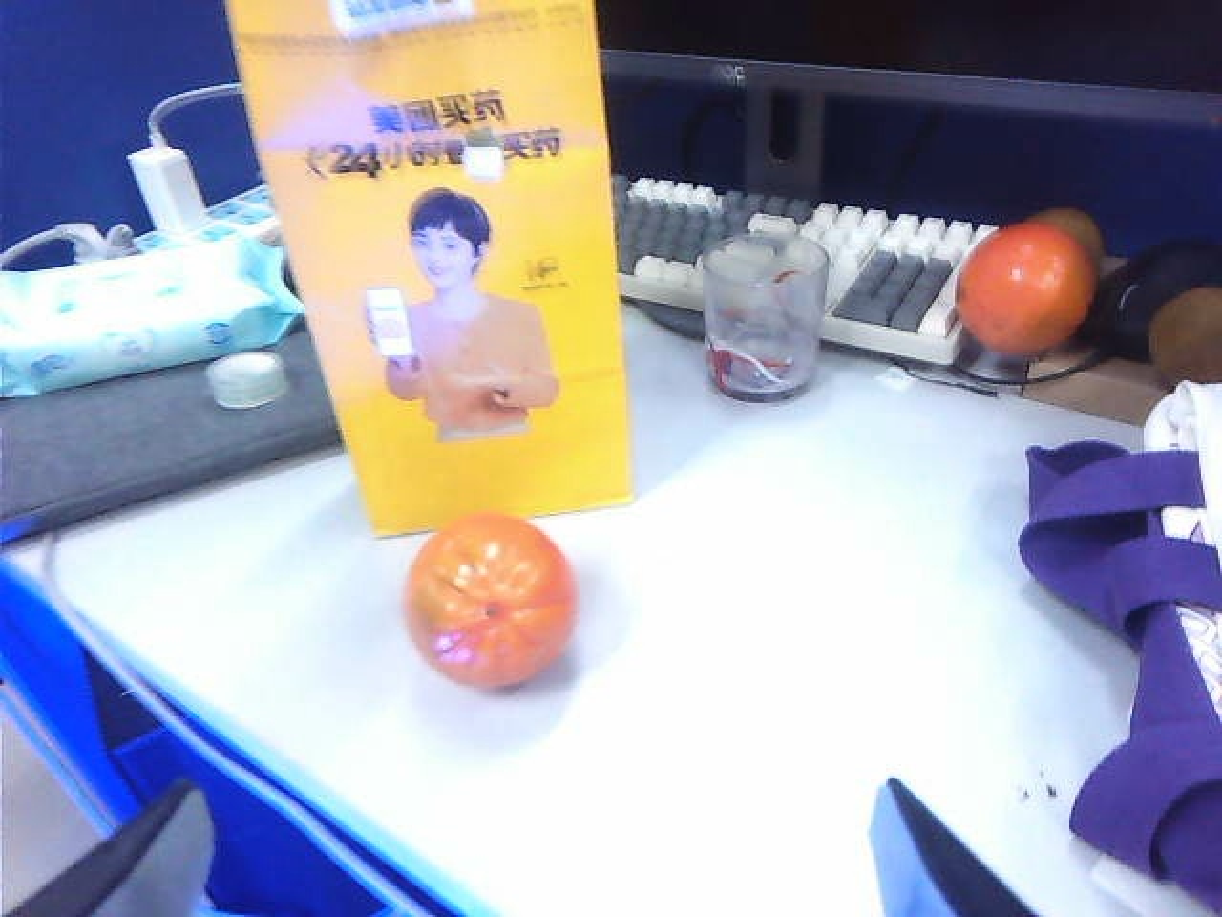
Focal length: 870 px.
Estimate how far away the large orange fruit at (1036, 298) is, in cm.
52.3
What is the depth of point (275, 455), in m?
0.548
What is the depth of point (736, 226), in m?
0.692
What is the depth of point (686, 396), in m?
0.587
